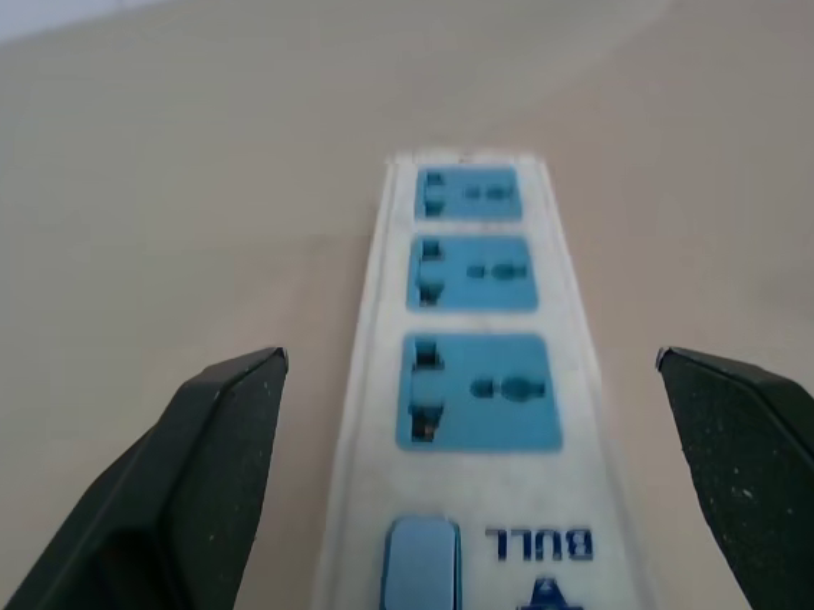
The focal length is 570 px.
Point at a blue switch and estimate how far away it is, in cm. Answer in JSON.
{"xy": [422, 596], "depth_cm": 8.8}
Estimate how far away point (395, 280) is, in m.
0.149
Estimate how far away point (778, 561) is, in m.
0.070
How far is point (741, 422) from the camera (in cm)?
7.8
